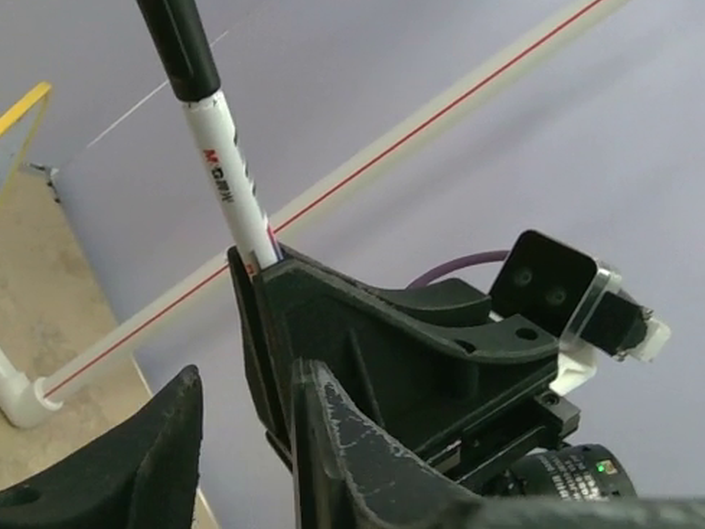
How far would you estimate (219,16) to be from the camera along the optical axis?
82.0 cm

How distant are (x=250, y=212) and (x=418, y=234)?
62.0 cm

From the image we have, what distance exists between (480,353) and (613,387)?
0.554m

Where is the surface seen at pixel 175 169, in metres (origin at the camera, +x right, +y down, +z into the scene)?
(-0.254, -0.136, 0.863)

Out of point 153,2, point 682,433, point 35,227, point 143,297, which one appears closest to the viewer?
point 153,2

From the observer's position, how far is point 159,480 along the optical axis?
79 mm

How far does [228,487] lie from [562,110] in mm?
619

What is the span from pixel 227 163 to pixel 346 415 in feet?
0.227

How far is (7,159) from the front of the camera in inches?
12.82

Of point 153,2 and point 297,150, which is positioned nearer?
point 153,2

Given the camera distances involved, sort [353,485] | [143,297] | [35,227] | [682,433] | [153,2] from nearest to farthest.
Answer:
[353,485]
[153,2]
[682,433]
[35,227]
[143,297]

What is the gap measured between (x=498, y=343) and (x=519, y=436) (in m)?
0.035

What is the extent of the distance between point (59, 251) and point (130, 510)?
79.4 centimetres

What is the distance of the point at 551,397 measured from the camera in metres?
0.231

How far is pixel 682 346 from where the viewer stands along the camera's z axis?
2.238ft

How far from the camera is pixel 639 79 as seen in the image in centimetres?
71.6

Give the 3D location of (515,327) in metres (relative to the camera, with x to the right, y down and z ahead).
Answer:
(0.058, 0.023, 0.230)

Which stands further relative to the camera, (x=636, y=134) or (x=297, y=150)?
(x=297, y=150)

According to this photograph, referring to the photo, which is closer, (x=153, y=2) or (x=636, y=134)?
(x=153, y=2)

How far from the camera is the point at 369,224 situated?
0.782 m

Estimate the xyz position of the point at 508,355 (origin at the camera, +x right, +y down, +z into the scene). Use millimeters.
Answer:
(50, 30, 209)

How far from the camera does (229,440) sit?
0.801m

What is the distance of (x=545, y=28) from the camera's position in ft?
1.431
